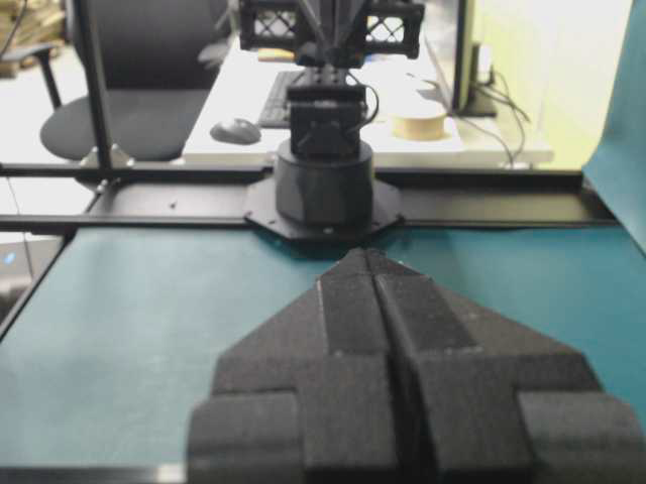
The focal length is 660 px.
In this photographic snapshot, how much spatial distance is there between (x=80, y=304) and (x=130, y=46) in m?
1.505

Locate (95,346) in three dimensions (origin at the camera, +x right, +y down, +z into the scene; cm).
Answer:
(-15.7, 6.5, 45.7)

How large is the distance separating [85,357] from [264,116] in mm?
687

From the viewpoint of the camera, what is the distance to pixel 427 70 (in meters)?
1.243

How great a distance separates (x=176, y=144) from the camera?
1.520 m

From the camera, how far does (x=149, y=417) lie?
397 mm

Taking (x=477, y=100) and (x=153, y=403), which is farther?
(x=477, y=100)

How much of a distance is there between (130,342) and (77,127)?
4.487ft

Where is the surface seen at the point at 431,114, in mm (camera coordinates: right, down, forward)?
(157, -198, 936)

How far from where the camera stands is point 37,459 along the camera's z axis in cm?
37.1

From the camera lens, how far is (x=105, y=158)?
701 mm

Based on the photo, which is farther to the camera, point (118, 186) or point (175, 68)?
point (175, 68)

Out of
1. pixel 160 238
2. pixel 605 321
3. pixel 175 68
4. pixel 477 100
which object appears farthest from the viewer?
pixel 175 68

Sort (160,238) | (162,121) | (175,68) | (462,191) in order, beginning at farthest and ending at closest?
(175,68) > (162,121) > (462,191) > (160,238)

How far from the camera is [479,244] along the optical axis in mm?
562

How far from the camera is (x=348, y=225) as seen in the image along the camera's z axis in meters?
0.566

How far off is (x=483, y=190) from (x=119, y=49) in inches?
57.69

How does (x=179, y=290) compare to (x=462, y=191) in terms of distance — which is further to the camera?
(x=462, y=191)

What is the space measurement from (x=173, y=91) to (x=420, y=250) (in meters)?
1.484

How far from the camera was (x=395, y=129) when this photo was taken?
954 mm

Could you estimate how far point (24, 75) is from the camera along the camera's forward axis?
3305 mm

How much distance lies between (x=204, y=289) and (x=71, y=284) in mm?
107

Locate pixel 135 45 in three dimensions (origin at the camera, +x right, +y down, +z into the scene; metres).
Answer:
(-0.518, -0.580, 1.830)
